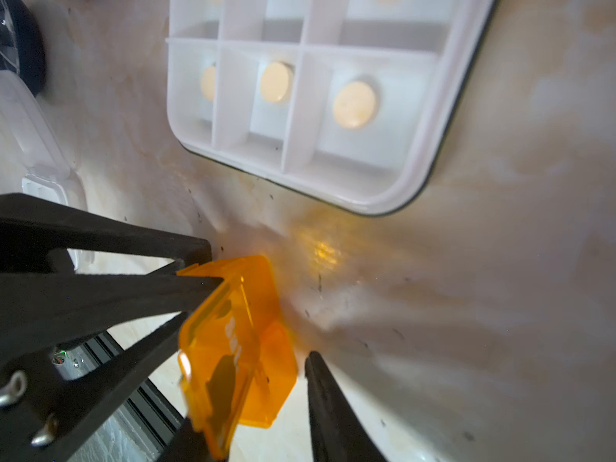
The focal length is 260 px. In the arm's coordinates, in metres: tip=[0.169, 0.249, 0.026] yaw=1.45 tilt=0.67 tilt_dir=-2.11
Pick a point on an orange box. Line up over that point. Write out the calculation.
Orange box: at (229, 360)
Where the gripper would land: (273, 373)
Gap right in the picture: about -0.002 m
Gap up in the picture: about 0.016 m
Picture right, in the arm's axes = (cos(yaw), sin(yaw)) = (cos(1.45), sin(1.45)) = (0.121, 0.993)
Picture up, in the arm's axes = (-sin(yaw), cos(yaw)) = (-0.993, 0.121)
Move = gap right * picture right + gap up * picture up = -0.002 * (0.121, 0.993) + 0.016 * (-0.993, 0.121) = (-0.016, 0.000) m
Target = tip + move = (0.169, 0.249) + (-0.016, 0.000) = (0.153, 0.249) m
Distance to move = sqrt((-0.016)^2 + 0.000^2) = 0.016 m
Already lined up (within 0.02 m)? 0.016 < 0.02, so yes
